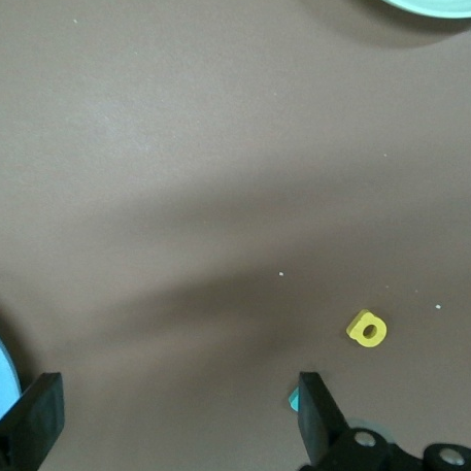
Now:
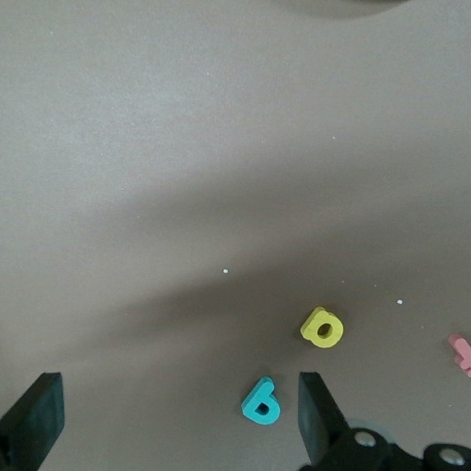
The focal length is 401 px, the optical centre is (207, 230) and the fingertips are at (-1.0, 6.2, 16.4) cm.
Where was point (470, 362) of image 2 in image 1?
out of view
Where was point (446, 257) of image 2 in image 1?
out of view
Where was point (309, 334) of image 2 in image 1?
[355, 334]
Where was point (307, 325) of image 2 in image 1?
[353, 325]
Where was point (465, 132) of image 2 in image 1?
out of view
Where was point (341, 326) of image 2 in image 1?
[385, 327]
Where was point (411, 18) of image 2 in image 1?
[459, 48]
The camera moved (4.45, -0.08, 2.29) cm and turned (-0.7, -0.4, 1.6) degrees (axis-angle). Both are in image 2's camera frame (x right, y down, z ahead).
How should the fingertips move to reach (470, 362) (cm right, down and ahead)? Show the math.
Same point in image 1: out of view, so can't triangulate
Depth ≈ 28.1 cm
Right of the camera ≈ 18.7 cm
Down from the camera ≈ 9.4 cm
From the fingertips = (right, down, depth) - fingertips = (18.7, 9.4, 28.1) - (-1.0, 6.2, 16.4) = (19.7, 3.2, 11.7) cm
If I closed now, would that point be between the fingertips? no
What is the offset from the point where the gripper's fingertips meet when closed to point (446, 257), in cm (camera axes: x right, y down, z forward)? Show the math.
Same point in image 1: out of view, so can't triangulate
Depth ≈ 27.3 cm
Right of the camera ≈ 16.5 cm
Down from the camera ≈ 1.8 cm
From the fingertips = (right, down, depth) - fingertips = (16.5, 1.8, 27.3) - (-1.0, 6.2, 16.4) = (17.5, -4.4, 10.9) cm
If I closed now, would that point be between the fingertips? no
